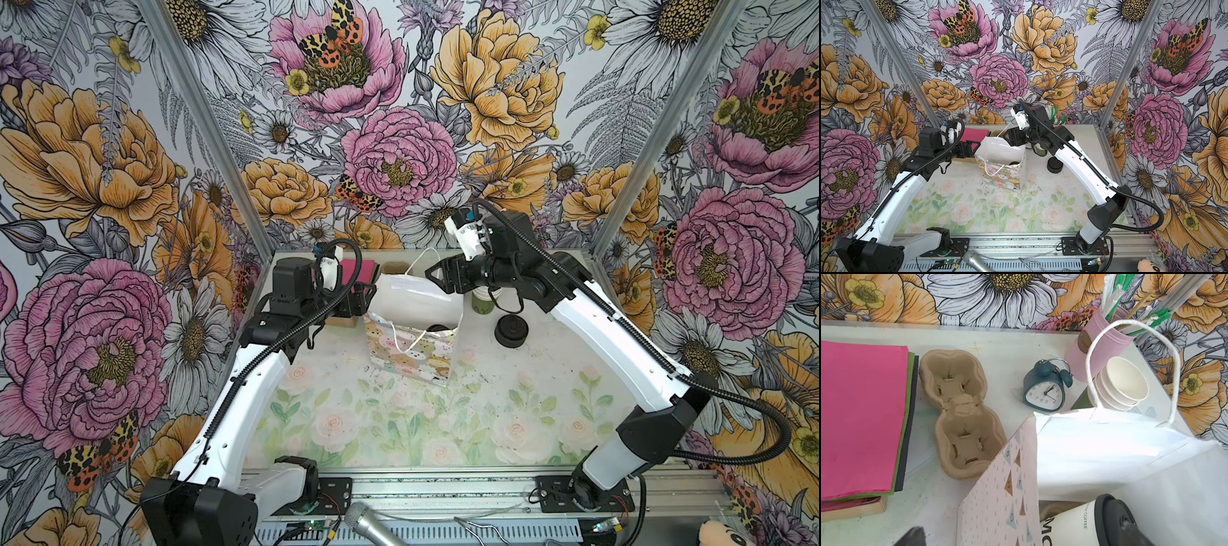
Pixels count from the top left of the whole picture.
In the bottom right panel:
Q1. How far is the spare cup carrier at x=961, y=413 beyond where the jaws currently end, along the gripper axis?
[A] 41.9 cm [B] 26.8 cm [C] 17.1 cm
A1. B

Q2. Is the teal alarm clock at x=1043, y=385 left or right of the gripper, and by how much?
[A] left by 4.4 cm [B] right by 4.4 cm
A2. B

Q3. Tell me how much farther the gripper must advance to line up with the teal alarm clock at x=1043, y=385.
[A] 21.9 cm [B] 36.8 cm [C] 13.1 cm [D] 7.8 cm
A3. B

